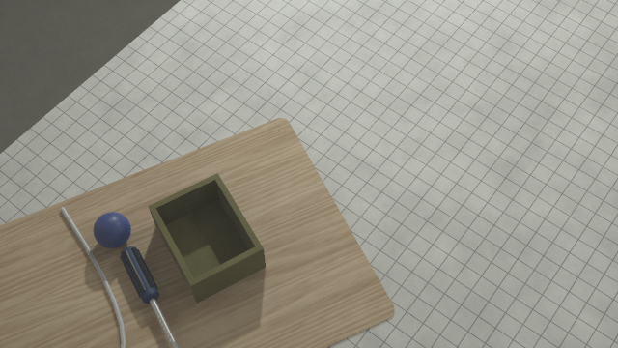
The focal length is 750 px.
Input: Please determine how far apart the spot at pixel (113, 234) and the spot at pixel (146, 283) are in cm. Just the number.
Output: 6.9
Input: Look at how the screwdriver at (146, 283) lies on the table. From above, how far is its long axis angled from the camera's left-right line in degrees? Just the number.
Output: 60
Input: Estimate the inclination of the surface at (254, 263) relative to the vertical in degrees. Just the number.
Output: 0
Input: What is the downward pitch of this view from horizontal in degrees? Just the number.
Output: 58
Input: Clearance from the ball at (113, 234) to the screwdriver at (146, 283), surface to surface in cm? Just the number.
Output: 0.6
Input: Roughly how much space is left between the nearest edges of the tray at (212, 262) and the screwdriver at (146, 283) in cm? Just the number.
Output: 3.0
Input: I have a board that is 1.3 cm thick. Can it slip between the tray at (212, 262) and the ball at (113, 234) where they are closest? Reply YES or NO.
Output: YES
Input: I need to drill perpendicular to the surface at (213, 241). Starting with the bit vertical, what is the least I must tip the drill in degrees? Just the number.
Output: 0
